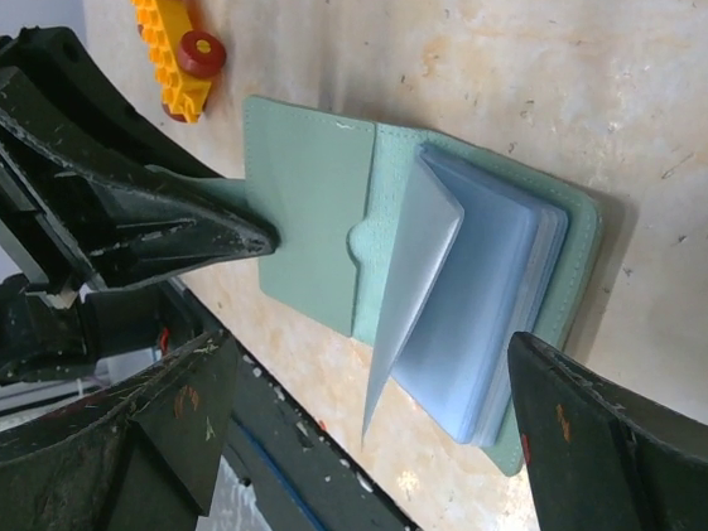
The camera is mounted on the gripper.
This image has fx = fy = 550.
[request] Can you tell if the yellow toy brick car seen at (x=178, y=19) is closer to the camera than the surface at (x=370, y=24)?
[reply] no
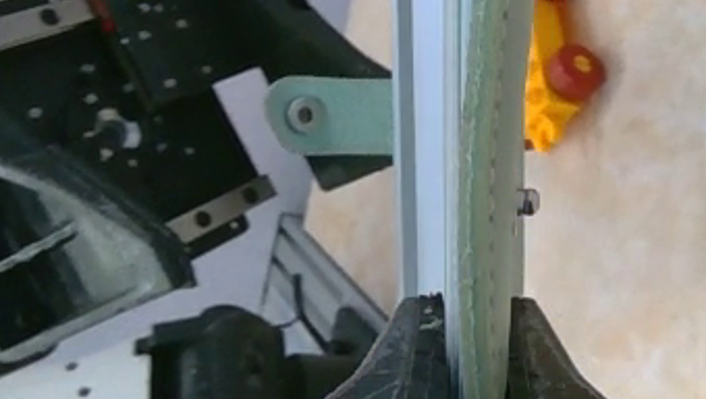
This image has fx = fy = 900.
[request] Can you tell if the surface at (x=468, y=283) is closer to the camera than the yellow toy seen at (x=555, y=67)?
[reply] yes
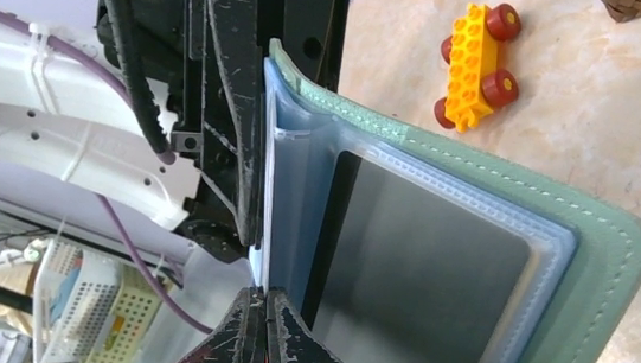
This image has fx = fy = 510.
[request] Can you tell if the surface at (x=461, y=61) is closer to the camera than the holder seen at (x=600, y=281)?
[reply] no
